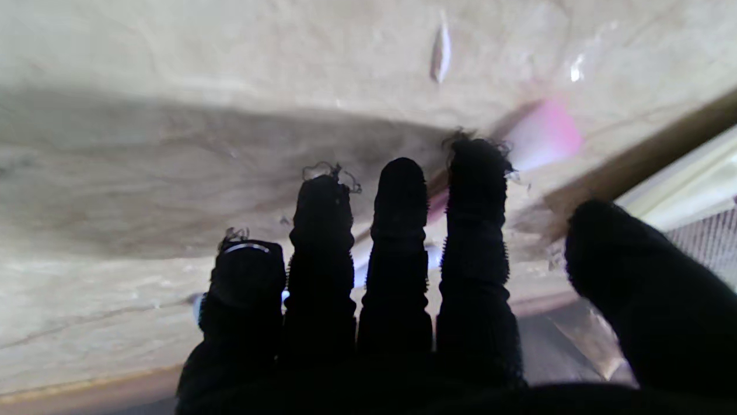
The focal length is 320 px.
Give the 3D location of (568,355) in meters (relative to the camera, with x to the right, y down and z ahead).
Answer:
(0.429, 0.317, 0.677)

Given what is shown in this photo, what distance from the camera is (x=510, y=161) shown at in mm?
140

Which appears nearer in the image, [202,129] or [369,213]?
[202,129]

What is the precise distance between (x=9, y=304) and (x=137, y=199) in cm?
11.4

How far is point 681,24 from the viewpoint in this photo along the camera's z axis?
93 mm

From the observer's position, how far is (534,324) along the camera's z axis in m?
0.691

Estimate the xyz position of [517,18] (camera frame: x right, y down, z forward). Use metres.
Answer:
(0.037, -0.047, 0.079)

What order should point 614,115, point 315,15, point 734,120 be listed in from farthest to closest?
point 734,120
point 614,115
point 315,15

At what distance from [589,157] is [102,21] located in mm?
185

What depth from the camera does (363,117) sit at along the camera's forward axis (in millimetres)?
96

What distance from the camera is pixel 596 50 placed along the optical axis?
94mm

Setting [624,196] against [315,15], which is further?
[624,196]

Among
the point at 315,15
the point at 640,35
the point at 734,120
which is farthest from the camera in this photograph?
the point at 734,120

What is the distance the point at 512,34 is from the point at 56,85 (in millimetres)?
107

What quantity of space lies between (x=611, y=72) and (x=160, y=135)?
13.9 cm

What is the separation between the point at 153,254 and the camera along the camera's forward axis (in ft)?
0.452

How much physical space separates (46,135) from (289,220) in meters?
0.081

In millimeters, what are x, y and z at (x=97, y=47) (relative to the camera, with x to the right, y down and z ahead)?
(-54, -32, 62)

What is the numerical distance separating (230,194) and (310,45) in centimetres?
6.3

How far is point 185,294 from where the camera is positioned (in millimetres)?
186

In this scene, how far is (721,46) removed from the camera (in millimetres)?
105

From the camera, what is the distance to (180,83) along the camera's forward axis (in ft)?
0.239

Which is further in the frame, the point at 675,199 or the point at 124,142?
the point at 675,199
